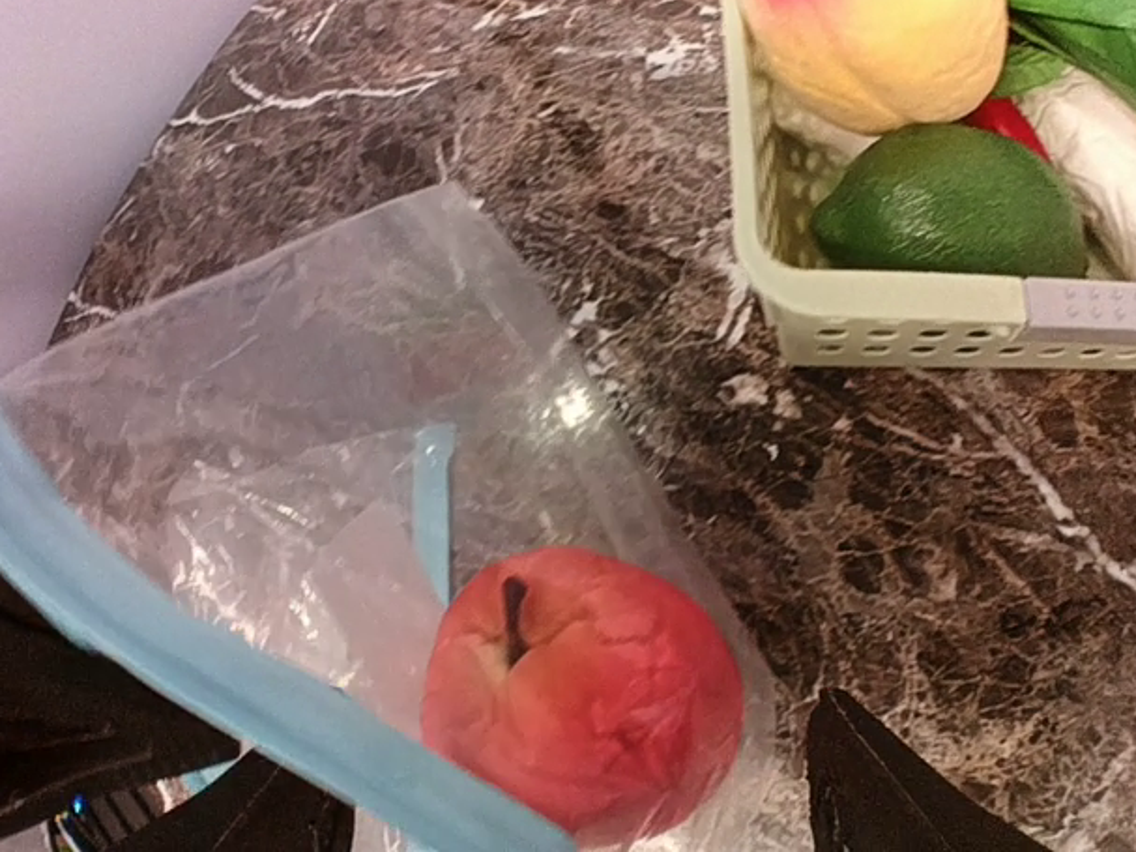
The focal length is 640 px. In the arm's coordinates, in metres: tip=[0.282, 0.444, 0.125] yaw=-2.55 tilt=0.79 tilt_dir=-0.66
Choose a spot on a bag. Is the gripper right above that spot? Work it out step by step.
Bag: pixel (356, 420)
Where the gripper would land: (598, 719)
Error right in the image ≈ -0.135 m
Error up in the image ≈ 0.091 m
Image right, in the arm's axes = (cos(yaw), sin(yaw)) = (cos(-2.55), sin(-2.55)) = (-0.830, -0.558)
Image up, in the arm's axes = (-sin(yaw), cos(yaw)) = (0.558, -0.830)
Move = error right * image right + error up * image up = -0.135 * (-0.830, -0.558) + 0.091 * (0.558, -0.830) = (0.163, 0.000) m
New position = tip + move = (0.282, 0.444) + (0.163, 0.000) = (0.445, 0.444) m
Distance to move = sqrt(0.163^2 + 0.000^2) = 0.163 m
Lined up (within 0.02 m)? 0.163 >= 0.02, so no
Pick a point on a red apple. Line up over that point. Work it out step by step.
Red apple: pixel (584, 691)
Where the gripper would land: (598, 719)
Error right in the image ≈ -0.003 m
Error up in the image ≈ 0.004 m
Image right, in the arm's axes = (cos(yaw), sin(yaw)) = (cos(-2.55), sin(-2.55)) = (-0.830, -0.558)
Image up, in the arm's axes = (-sin(yaw), cos(yaw)) = (0.558, -0.830)
Move = error right * image right + error up * image up = -0.003 * (-0.830, -0.558) + 0.004 * (0.558, -0.830) = (0.005, -0.002) m
New position = tip + move = (0.282, 0.444) + (0.005, -0.002) = (0.287, 0.442) m
Distance to move = sqrt(0.005^2 + (-0.002)^2) = 0.005 m
Lined up before moving (within 0.02 m)? 0.005 < 0.02, so yes
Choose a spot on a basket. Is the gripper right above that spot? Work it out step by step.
Basket: pixel (813, 317)
Where the gripper would land: (598, 719)
Error right in the image ≈ 0.043 m
Error up in the image ≈ 0.076 m
Image right, in the arm's axes = (cos(yaw), sin(yaw)) = (cos(-2.55), sin(-2.55)) = (-0.830, -0.558)
Image up, in the arm's axes = (-sin(yaw), cos(yaw)) = (0.558, -0.830)
Move = error right * image right + error up * image up = 0.043 * (-0.830, -0.558) + 0.076 * (0.558, -0.830) = (0.007, -0.087) m
New position = tip + move = (0.282, 0.444) + (0.007, -0.087) = (0.289, 0.357) m
Distance to move = sqrt(0.007^2 + (-0.087)^2) = 0.087 m
Lined up (within 0.02 m)? 0.087 >= 0.02, so no
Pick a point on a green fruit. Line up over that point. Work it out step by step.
Green fruit: pixel (942, 197)
Where the gripper would land: (598, 719)
Error right in the image ≈ 0.084 m
Error up in the image ≈ 0.114 m
Image right, in the arm's axes = (cos(yaw), sin(yaw)) = (cos(-2.55), sin(-2.55)) = (-0.830, -0.558)
Image up, in the arm's axes = (-sin(yaw), cos(yaw)) = (0.558, -0.830)
Move = error right * image right + error up * image up = 0.084 * (-0.830, -0.558) + 0.114 * (0.558, -0.830) = (-0.006, -0.141) m
New position = tip + move = (0.282, 0.444) + (-0.006, -0.141) = (0.276, 0.303) m
Distance to move = sqrt((-0.006)^2 + (-0.141)^2) = 0.141 m
Lined up before moving (within 0.02 m)? 0.141 >= 0.02, so no
